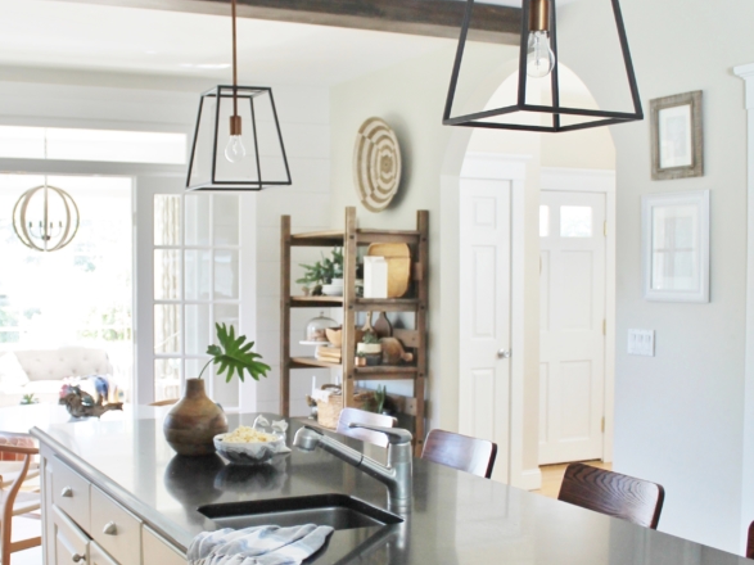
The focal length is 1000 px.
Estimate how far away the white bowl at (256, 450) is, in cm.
269.5
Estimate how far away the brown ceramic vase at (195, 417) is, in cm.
285.5
